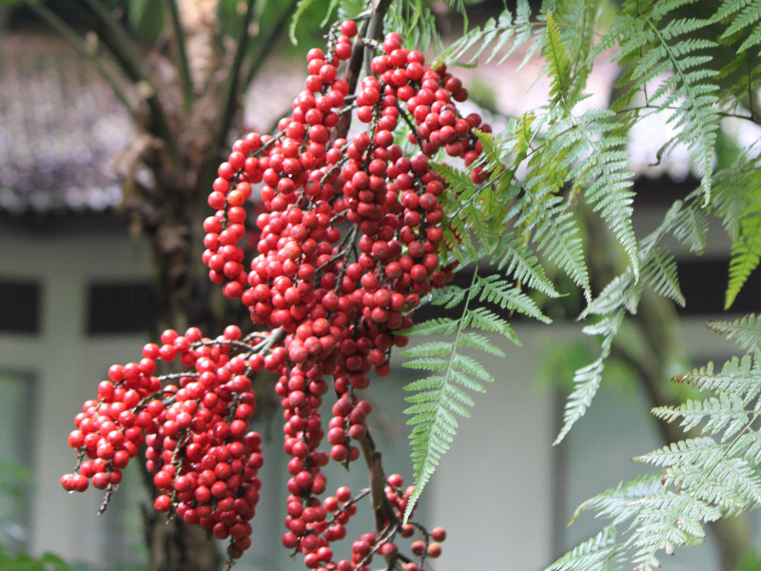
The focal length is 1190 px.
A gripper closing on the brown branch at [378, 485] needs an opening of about 8 mm.
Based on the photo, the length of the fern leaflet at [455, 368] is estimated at 123 mm.
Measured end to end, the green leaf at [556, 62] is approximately 42 mm.
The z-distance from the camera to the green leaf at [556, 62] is 557 mm.
